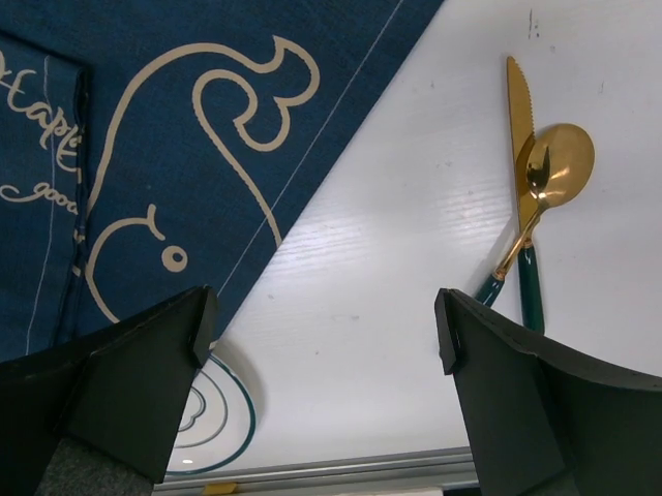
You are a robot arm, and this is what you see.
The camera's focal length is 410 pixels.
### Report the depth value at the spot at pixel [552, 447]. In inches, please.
2.8 in.

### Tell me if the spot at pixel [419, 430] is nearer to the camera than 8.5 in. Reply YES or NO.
NO.

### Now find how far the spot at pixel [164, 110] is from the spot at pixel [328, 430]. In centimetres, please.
29.5 cm.

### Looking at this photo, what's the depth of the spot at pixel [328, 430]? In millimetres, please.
367 mm.

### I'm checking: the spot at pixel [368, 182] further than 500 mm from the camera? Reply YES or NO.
NO.

